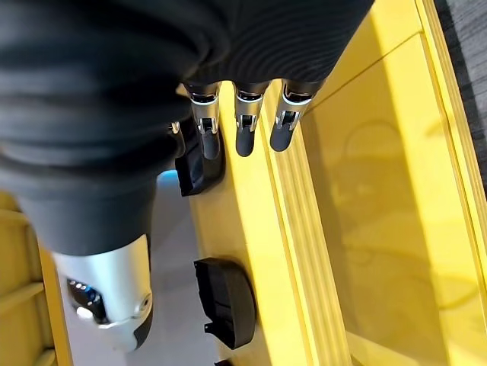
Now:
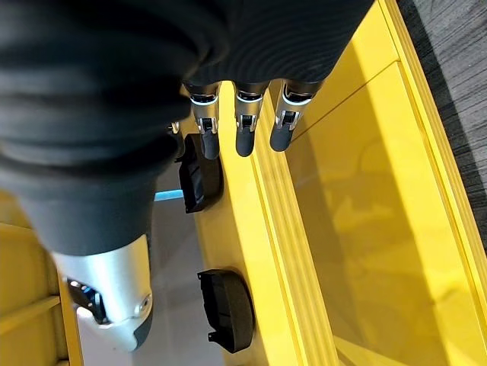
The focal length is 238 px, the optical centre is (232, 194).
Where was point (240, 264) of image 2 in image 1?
[241, 253]
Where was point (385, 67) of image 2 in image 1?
[406, 39]
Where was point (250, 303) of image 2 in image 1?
[252, 294]
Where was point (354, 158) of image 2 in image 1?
[363, 141]
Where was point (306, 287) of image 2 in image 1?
[320, 282]
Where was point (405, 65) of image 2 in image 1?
[428, 37]
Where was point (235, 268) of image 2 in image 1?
[236, 258]
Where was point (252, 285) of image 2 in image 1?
[254, 274]
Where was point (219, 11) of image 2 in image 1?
on the gripper
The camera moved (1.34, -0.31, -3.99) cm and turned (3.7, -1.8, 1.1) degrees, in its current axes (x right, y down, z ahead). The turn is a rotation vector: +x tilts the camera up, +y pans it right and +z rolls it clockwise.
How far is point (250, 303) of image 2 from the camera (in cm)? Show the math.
Same point in image 1: (252, 294)
Lens distortion: small
With the camera's turn undone = (252, 294) rotated by (-3.7, 1.8, -1.1) degrees = (262, 312)
Shift in x = 262 − 250 = 12 px
Pixels from centre = 262 − 232 = 30 px
Depth = (focal length × move right − pixels from centre × move ahead) / shift = (238 × 1.34 − 30 × (-3.99)) / 12 = (318.92 − (-119.7)) / 12 = 438.62 / 12 = 36.6 cm
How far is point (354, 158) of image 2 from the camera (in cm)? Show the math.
Same point in image 1: (363, 141)
Lens distortion: small
With the camera's turn undone = (363, 141) rotated by (-3.7, 1.8, -1.1) degrees = (370, 154)
Shift in x = 370 − 354 = 16 px
Pixels from centre = 370 − 232 = 138 px
Depth = (focal length × move right − pixels from centre × move ahead) / shift = (238 × 1.34 − 138 × (-3.99)) / 16 = (318.92 − (-550.62)) / 16 = 869.54 / 16 = 54.3 cm
